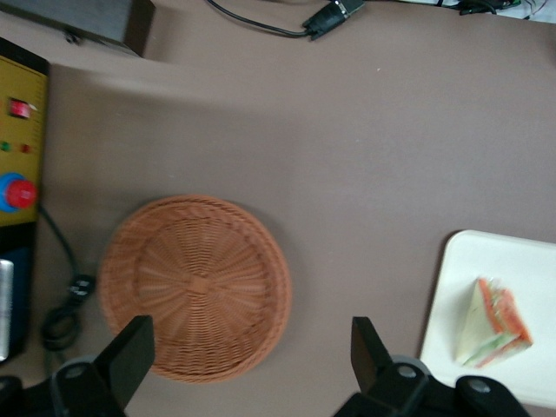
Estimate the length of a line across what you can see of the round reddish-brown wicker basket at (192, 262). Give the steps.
True size ~ 29.1 cm
Edges: (128, 219), (266, 355)
Size in pixels = sqrt((266 - 128)**2 + (355 - 219)**2) = 194 px
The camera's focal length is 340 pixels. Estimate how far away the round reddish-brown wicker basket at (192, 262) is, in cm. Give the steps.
Depth = focal length * true size / size in pixels = 340 * 29.1 / 194 = 51.0 cm
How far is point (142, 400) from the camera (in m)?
0.584
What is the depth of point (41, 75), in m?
0.504
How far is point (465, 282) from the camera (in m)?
0.547
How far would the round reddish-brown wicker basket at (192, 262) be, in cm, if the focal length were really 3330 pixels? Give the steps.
Depth = focal length * true size / size in pixels = 3330 * 29.1 / 194 = 499.5 cm
